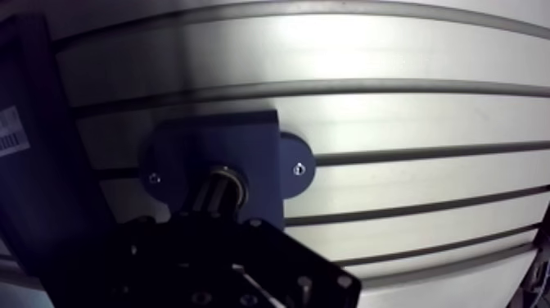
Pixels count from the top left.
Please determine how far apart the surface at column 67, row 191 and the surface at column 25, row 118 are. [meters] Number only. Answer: 0.067
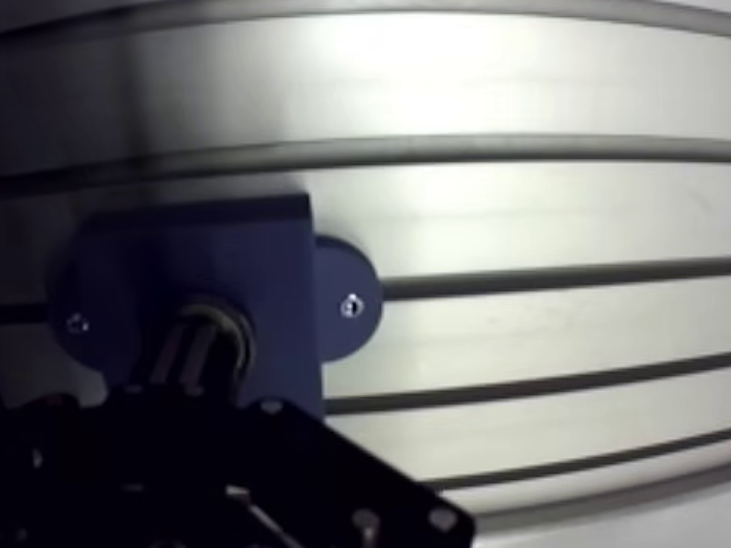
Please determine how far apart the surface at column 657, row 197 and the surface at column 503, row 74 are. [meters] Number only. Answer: 0.080
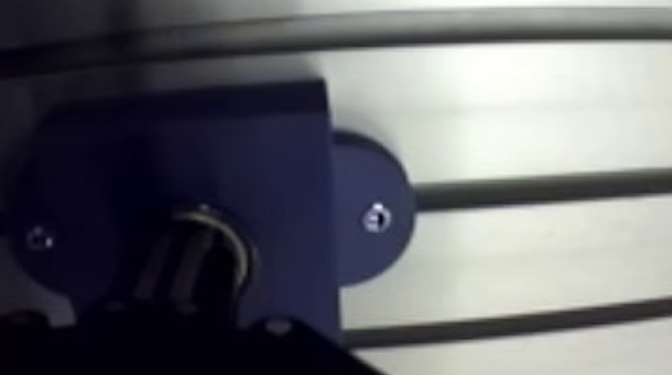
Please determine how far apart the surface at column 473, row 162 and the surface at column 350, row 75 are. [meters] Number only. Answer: 0.044
